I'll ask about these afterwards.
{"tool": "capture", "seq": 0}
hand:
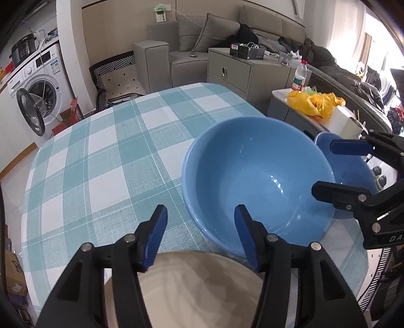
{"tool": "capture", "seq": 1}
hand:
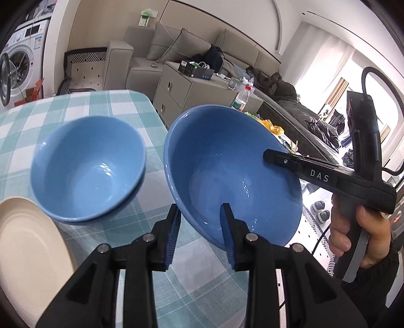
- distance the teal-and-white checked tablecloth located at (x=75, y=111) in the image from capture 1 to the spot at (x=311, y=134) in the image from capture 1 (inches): 67.5
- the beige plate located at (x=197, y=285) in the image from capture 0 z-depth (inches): 5.5
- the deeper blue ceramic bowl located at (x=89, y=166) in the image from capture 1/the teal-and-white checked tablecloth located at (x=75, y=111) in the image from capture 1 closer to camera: deeper blue ceramic bowl
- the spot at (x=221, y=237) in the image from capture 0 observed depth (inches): 4.7
